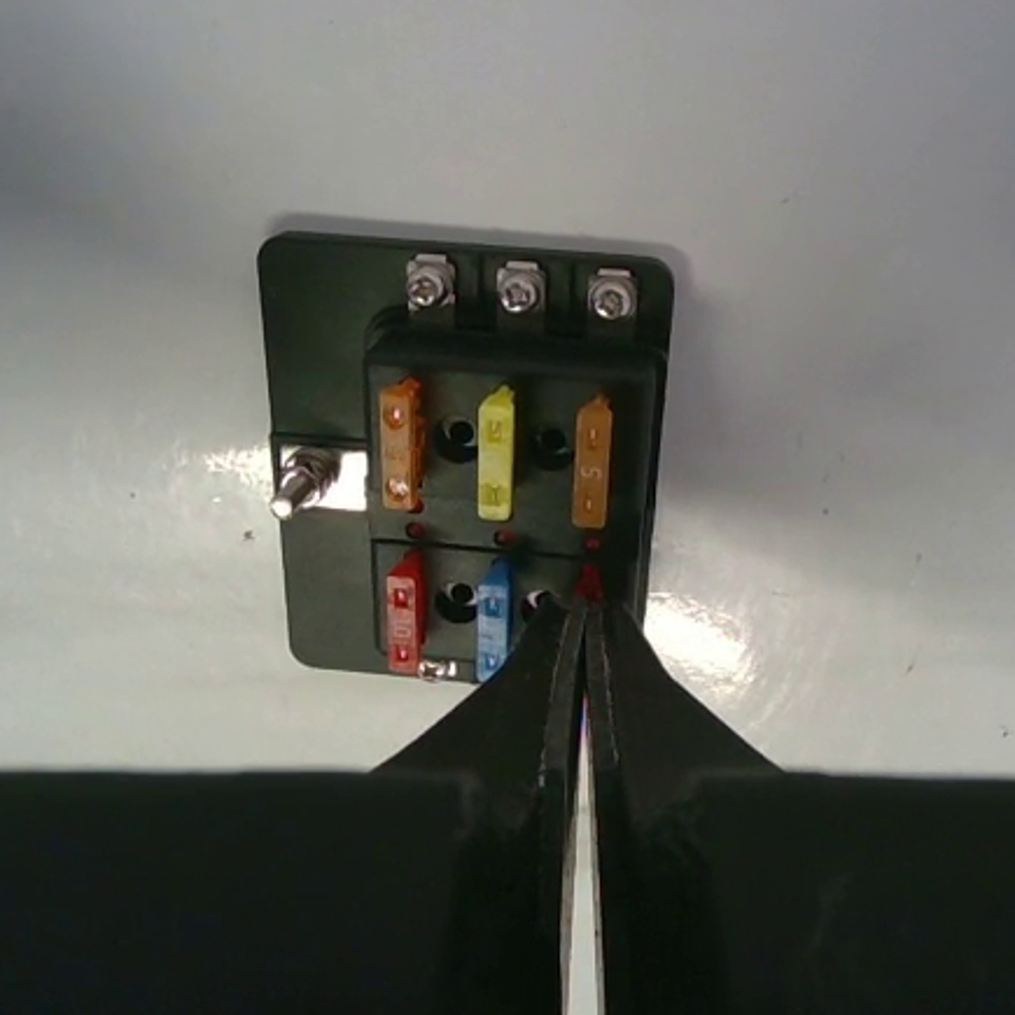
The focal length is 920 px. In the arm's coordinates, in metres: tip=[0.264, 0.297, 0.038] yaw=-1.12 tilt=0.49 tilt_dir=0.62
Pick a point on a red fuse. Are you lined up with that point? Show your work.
Red fuse: at (404, 582)
Going straight down, the gripper lands at: (574, 589)
Offset right in the picture ~ -0.028 m
Offset up in the picture ~ 0.002 m
Picture right, in the arm's axes = (cos(yaw), sin(yaw)) = (cos(-1.12), sin(-1.12)) = (0.436, -0.900)
Picture up, in the arm's axes = (-sin(yaw), cos(yaw)) = (0.900, 0.436)
Move = offset right * picture right + offset up * picture up = -0.028 * (0.436, -0.900) + 0.002 * (0.900, 0.436) = (-0.010, 0.026) m
New position = tip + move = (0.264, 0.297) + (-0.010, 0.026) = (0.254, 0.323) m
Length of the move = sqrt((-0.010)**2 + 0.026**2) = 0.028 m
Lined up (within 0.02 m)? 0.028 >= 0.02, so no
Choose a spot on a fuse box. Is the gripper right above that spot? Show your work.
Fuse box: at (467, 390)
Going straight down, the gripper lands at: (574, 589)
Offset right in the picture ~ -0.016 m
Offset up in the picture ~ 0.034 m
Picture right, in the arm's axes = (cos(yaw), sin(yaw)) = (cos(-1.12), sin(-1.12)) = (0.436, -0.900)
Picture up, in the arm's axes = (-sin(yaw), cos(yaw)) = (0.900, 0.436)
Move = offset right * picture right + offset up * picture up = -0.016 * (0.436, -0.900) + 0.034 * (0.900, 0.436) = (0.024, 0.029) m
New position = tip + move = (0.264, 0.297) + (0.024, 0.029) = (0.288, 0.326) m
Length of the move = sqrt(0.024**2 + 0.029**2) = 0.038 m
Lined up (within 0.02 m)? 0.038 >= 0.02, so no
